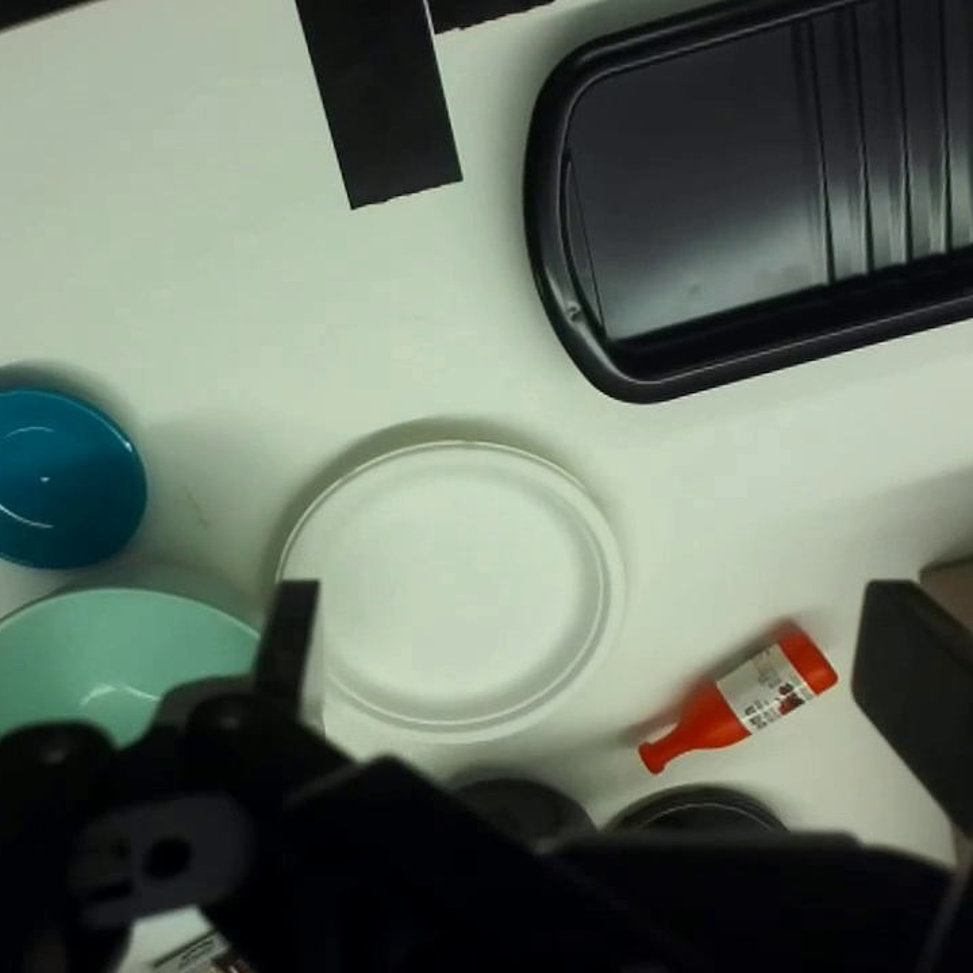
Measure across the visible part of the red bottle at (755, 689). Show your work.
Real size ≈ 10.9 cm
Edge pixels: (641, 760), (818, 650)
Apparent size = √((818 - 641)² + (760 - 650)²) = 208 px
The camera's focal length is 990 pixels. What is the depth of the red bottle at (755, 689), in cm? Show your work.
Distance from the camera = focal length · real size / apparent size = 990 · 10.9 / 208 = 51.9 cm
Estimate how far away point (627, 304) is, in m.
0.441
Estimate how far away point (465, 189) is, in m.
0.427
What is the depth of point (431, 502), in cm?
48.4
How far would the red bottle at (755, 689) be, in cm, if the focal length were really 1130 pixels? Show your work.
Distance from the camera = focal length · real size / apparent size = 1130 · 10.9 / 208 = 59.2 cm
